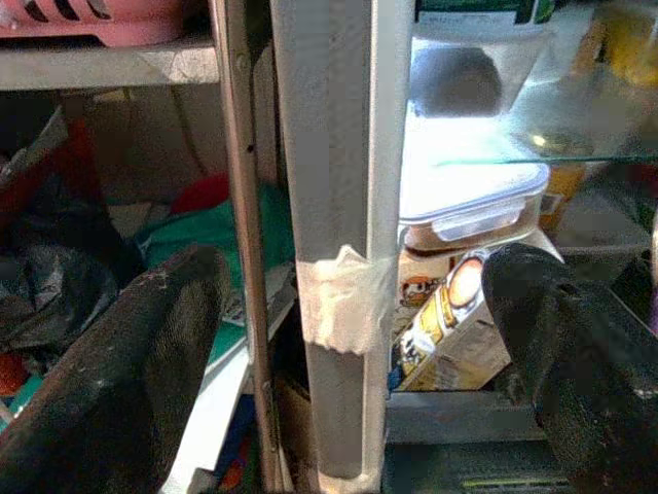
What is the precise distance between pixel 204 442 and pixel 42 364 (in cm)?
18.8

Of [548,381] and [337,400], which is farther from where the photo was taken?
[337,400]

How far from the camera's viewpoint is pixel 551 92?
370 mm

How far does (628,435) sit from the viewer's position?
0.184ft

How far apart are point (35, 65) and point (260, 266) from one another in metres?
0.207

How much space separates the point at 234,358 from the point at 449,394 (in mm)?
228

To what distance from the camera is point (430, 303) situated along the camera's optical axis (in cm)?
41.7

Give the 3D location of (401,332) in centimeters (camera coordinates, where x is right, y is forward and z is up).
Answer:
(7.7, 46.1, -9.4)

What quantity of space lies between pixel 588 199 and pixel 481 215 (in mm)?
201

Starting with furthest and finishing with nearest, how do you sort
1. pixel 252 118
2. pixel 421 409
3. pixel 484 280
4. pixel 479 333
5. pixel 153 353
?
pixel 421 409, pixel 479 333, pixel 252 118, pixel 484 280, pixel 153 353

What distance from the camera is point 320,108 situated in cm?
11.2

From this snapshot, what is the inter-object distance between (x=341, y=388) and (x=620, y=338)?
0.435ft

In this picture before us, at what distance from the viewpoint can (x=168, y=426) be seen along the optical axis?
2.76 inches

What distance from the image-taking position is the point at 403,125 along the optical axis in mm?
120

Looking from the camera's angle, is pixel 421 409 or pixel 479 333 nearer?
pixel 479 333

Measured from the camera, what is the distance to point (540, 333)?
7.7cm

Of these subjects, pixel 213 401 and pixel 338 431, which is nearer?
pixel 338 431

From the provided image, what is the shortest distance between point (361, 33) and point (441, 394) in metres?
0.372

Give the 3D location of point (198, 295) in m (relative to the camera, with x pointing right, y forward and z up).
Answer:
(-0.026, 0.083, -0.010)

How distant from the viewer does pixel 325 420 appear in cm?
19.5

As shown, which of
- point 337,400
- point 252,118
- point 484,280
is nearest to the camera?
point 484,280

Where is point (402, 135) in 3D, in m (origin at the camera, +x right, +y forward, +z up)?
(0.021, 0.121, 0.033)

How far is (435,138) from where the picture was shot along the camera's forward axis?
30.2cm
